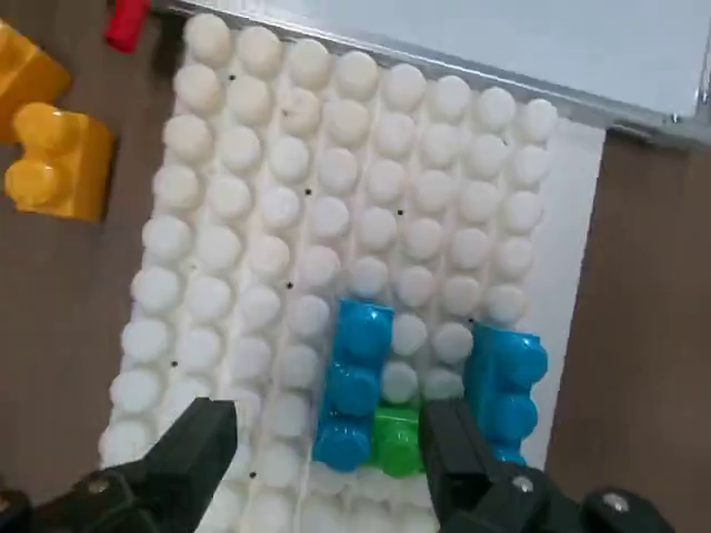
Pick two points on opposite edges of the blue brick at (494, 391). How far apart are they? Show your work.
Physical size ≈ 4.2 cm
Edges: (465, 386), (530, 398)
Size in the image = √((530 − 465)² + (398 − 386)²) = 66 px
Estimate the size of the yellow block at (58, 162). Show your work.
Physical size ≈ 5.9 cm
Edges: (51, 213), (66, 112)
Size in the image = √((66 − 51)² + (213 − 112)²) = 102 px
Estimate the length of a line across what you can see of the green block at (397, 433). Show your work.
Physical size ≈ 4.2 cm
Edges: (395, 477), (399, 408)
Size in the image = √((399 − 395)² + (477 − 408)²) = 69 px
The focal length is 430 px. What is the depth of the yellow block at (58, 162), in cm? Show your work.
Distance = focal length × physical size / size in the image = 430 × 5.9 / 102 = 24.9 cm
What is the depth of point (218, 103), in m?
0.27
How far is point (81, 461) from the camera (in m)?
0.29
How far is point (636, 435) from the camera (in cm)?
33.1
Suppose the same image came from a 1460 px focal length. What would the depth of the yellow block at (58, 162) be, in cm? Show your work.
Distance = focal length × physical size / size in the image = 1460 × 5.9 / 102 = 84.5 cm
